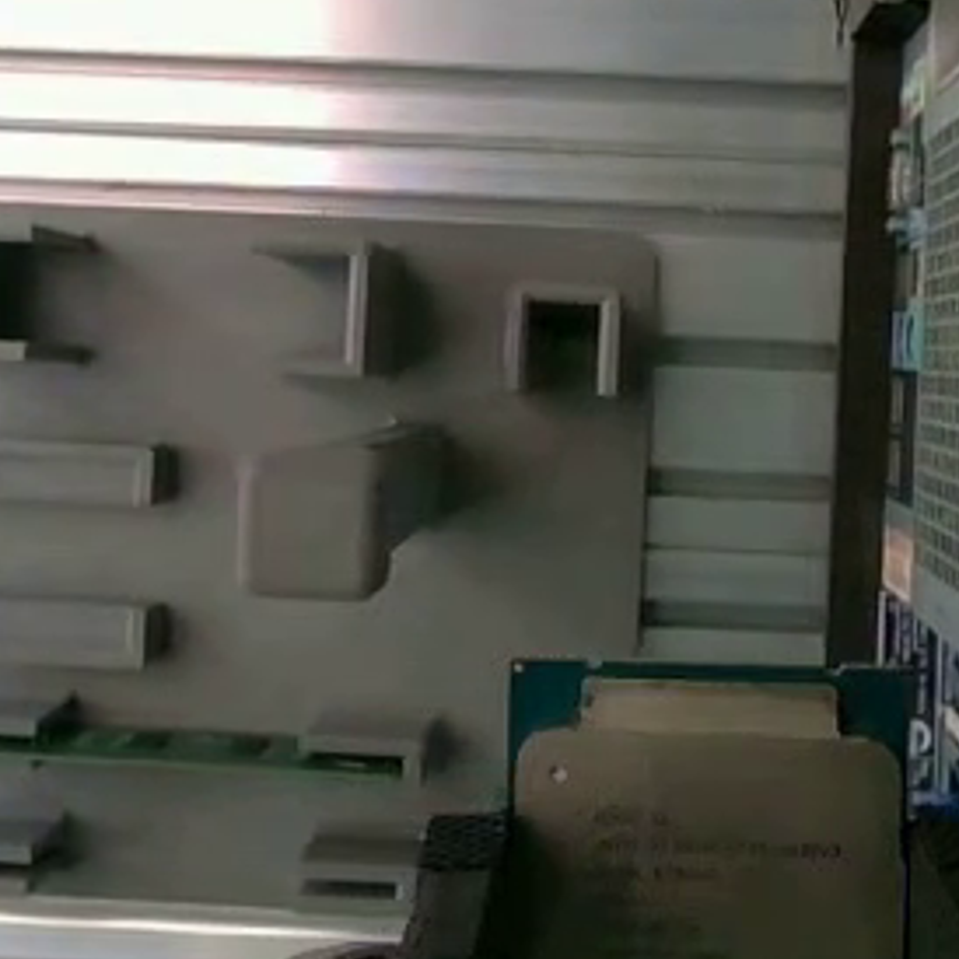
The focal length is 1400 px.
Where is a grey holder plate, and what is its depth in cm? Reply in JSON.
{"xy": [285, 526], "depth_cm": 27.8}
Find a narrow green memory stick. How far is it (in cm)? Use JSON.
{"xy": [180, 743], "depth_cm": 40.9}
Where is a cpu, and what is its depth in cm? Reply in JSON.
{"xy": [701, 890], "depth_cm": 15.1}
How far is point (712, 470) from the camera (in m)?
0.424
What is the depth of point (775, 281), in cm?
42.5
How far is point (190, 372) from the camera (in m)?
0.419
